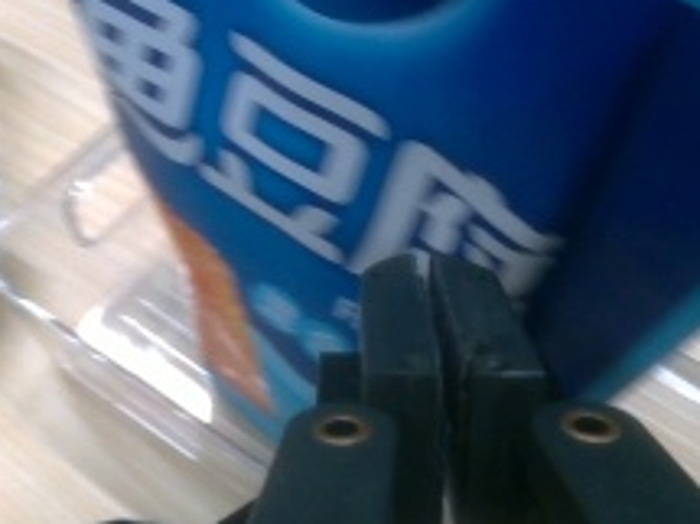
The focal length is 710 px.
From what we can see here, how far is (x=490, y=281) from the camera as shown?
96 mm

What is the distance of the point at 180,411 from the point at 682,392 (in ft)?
0.654

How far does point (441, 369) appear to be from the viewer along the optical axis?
7.8 centimetres

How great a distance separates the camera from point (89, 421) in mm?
264

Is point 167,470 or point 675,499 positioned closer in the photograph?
point 675,499

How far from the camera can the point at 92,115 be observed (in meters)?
0.346

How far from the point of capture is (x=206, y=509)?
0.249 meters

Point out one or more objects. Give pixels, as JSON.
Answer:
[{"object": "blue snack bag", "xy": [353, 82]}]

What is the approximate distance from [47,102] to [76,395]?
15.9 cm

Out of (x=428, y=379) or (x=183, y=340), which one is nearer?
(x=428, y=379)

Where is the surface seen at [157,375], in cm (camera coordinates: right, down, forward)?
(-7.4, 4.4, 27.5)

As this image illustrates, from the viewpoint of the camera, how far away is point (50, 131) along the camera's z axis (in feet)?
1.113

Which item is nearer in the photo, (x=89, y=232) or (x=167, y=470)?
(x=167, y=470)

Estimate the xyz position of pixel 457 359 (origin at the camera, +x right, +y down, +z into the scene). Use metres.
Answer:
(0.012, 0.011, 0.081)

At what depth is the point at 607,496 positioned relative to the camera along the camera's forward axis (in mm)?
60

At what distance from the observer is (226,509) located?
24.9cm
